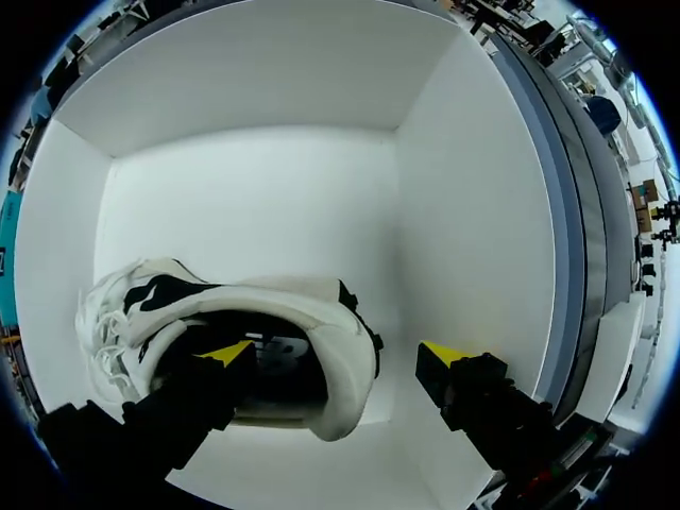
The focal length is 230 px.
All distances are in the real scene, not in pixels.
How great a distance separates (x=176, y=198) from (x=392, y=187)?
0.691 ft

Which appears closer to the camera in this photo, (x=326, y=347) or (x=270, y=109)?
(x=326, y=347)

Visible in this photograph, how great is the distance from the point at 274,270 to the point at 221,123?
15.9 centimetres

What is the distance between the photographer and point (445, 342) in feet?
0.417

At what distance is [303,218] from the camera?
18.6 centimetres

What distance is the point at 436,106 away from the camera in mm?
123

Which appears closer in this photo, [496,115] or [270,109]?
[496,115]

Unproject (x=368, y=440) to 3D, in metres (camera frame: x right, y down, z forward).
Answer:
(0.030, 0.184, 0.173)

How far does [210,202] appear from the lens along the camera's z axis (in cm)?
17.8

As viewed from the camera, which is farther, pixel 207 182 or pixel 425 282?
pixel 207 182

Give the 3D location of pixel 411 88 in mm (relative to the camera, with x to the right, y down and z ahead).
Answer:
(59, -138, 134)

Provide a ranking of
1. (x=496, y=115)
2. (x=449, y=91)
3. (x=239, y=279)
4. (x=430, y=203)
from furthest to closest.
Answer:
(x=239, y=279), (x=430, y=203), (x=449, y=91), (x=496, y=115)

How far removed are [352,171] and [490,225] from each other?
13.5 cm

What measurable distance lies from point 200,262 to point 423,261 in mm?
188

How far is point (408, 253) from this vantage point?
0.605ft

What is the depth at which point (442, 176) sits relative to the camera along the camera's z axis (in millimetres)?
131

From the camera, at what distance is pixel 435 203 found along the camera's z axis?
143 millimetres

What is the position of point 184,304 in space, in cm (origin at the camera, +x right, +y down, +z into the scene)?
(-7.7, 2.2, 9.2)

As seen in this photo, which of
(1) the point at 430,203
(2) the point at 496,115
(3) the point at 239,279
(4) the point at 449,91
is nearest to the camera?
(2) the point at 496,115

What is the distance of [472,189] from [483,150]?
0.078 ft

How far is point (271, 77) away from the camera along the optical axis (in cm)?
12.5

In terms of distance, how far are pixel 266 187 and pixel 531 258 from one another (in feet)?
0.641

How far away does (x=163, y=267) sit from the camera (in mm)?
166
